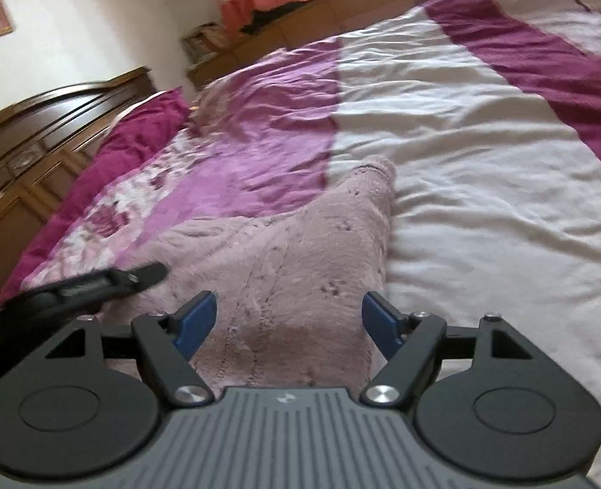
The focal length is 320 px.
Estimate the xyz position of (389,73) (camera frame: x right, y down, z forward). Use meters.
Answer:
(0.180, -0.335, 0.562)

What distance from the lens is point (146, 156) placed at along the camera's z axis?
38.51 inches

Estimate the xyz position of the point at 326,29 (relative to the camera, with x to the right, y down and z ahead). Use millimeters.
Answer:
(187, -1432, 1828)

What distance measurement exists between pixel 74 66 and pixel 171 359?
1.922m

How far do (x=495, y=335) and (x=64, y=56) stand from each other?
1977 mm

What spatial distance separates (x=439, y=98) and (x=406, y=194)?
0.228m

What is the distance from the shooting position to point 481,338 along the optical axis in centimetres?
7.8

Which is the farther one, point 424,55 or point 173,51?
point 173,51

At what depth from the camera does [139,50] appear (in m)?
1.724

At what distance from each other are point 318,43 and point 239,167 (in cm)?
61.7

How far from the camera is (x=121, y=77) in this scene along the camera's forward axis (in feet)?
4.905

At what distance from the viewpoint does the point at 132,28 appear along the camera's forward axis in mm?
1676

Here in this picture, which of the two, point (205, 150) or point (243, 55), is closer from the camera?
point (205, 150)

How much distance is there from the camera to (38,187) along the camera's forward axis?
91.0cm

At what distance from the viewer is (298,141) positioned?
1.821ft

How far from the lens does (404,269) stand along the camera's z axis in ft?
0.742

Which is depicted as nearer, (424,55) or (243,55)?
(424,55)
